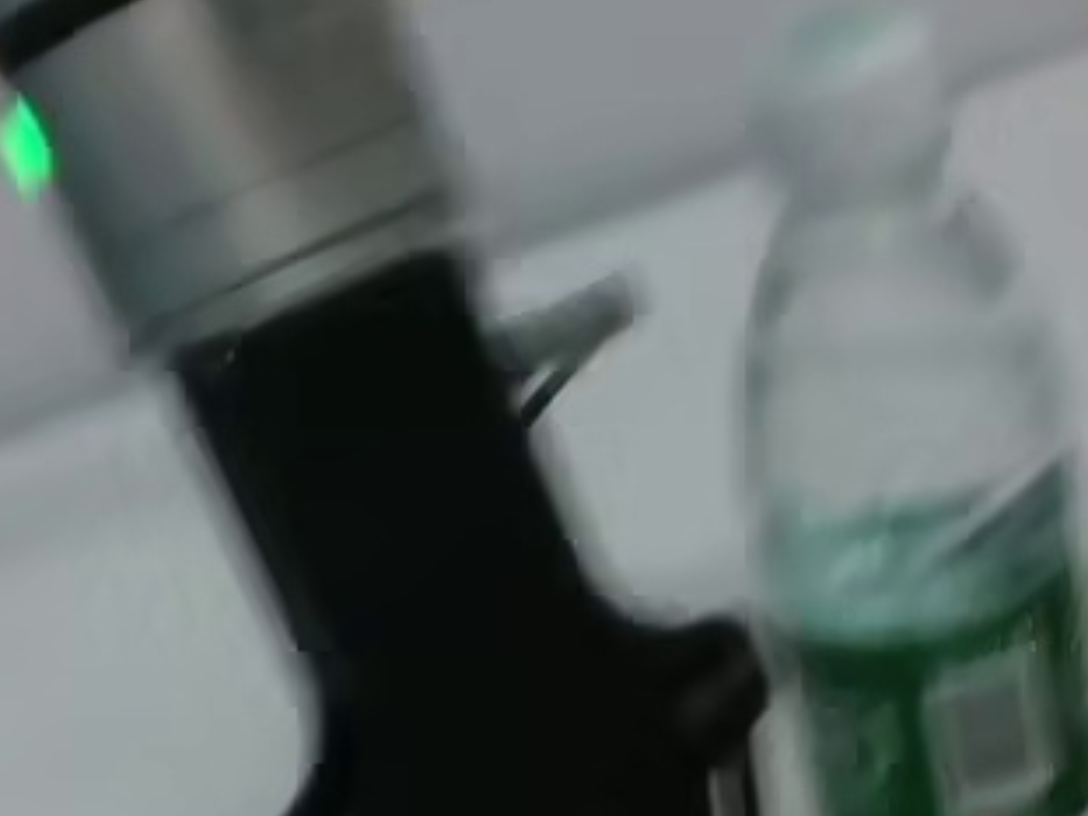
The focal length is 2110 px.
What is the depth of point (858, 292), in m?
0.362
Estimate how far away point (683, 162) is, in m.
0.830
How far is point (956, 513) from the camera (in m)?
0.371
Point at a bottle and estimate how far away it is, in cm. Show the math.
Location: (914, 474)
Edges: (749, 506), (1076, 476)
Apparent size = √((1076 − 749)² + (506 − 476)²) = 328 px
Actual size ≈ 5.9 cm
Distance = focal length × actual size ÷ apparent size = 2110 × 5.9 ÷ 328 = 38.0 cm
